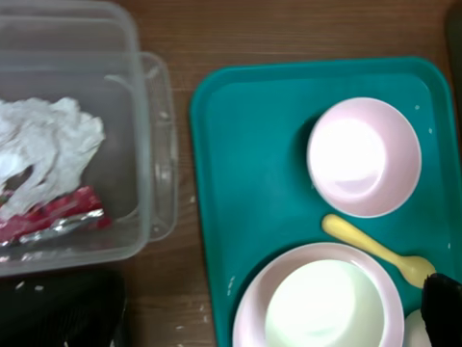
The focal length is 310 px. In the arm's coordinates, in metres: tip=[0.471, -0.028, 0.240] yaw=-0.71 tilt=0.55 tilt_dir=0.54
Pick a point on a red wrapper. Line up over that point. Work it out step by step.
Red wrapper: at (42, 217)
Spot straight below the gripper: (229, 220)
Gap right in the image ≈ -0.161 m
Gap up in the image ≈ 0.005 m
Image right, in the arm's axes = (cos(yaw), sin(yaw)) = (cos(-0.71), sin(-0.71)) = (0.758, -0.652)
Image up, in the arm's axes = (-sin(yaw), cos(yaw)) = (0.652, 0.758)
Move = gap right · image right + gap up · image up = -0.161 · (0.758, -0.652) + 0.005 · (0.652, 0.758) = (-0.119, 0.109) m
New position = tip + move = (0.471, -0.028) + (-0.119, 0.109) = (0.352, 0.081) m
Distance to move = √((-0.119)² + 0.109²) = 0.161 m
Lined up to begin with (within 0.02 m)? 0.161 ≥ 0.02, so no
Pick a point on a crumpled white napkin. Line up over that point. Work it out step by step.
Crumpled white napkin: at (33, 145)
Spot straight below the gripper: (229, 220)
Gap right in the image ≈ -0.174 m
Gap up in the image ≈ 0.068 m
Image right, in the arm's axes = (cos(yaw), sin(yaw)) = (cos(-0.71), sin(-0.71)) = (0.758, -0.652)
Image up, in the arm's axes = (-sin(yaw), cos(yaw)) = (0.652, 0.758)
Move = gap right · image right + gap up · image up = -0.174 · (0.758, -0.652) + 0.068 · (0.652, 0.758) = (-0.088, 0.165) m
New position = tip + move = (0.471, -0.028) + (-0.088, 0.165) = (0.383, 0.137) m
Distance to move = √((-0.088)² + 0.165²) = 0.187 m
Lined up to begin with (within 0.02 m)? 0.187 ≥ 0.02, so no
